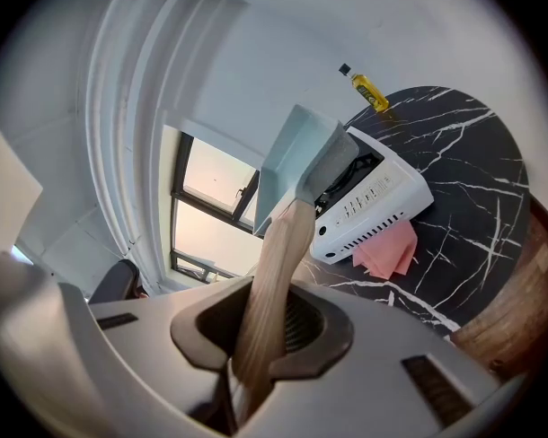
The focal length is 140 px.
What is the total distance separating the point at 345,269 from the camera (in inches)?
11.54

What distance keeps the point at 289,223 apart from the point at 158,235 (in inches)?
95.49

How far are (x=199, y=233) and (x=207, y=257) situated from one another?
0.736 meters

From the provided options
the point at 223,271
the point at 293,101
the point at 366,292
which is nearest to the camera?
the point at 366,292

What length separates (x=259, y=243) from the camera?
7.045 feet

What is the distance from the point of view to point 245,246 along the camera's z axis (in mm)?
2220

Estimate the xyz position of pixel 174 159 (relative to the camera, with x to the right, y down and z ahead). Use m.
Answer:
(-1.075, -0.643, 1.190)

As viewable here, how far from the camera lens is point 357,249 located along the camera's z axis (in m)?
0.245

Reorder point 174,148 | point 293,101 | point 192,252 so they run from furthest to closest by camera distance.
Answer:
point 192,252, point 174,148, point 293,101

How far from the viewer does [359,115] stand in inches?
17.67

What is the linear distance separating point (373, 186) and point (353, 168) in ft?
0.318

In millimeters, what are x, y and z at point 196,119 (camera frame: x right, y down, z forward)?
(-577, -741, 782)

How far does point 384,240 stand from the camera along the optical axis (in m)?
0.200

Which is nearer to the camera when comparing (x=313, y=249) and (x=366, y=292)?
(x=366, y=292)

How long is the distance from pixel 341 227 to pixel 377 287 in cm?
13.6

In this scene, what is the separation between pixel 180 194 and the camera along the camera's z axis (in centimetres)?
151.5

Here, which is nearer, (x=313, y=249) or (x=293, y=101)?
(x=313, y=249)

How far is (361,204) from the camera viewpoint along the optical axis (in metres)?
0.230

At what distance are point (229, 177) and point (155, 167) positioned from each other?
0.772 m

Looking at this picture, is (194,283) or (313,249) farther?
(194,283)

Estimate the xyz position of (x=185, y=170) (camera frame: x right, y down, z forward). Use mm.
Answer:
(-1013, -547, 1331)

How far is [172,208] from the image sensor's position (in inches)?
66.86

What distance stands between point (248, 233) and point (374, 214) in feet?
6.211
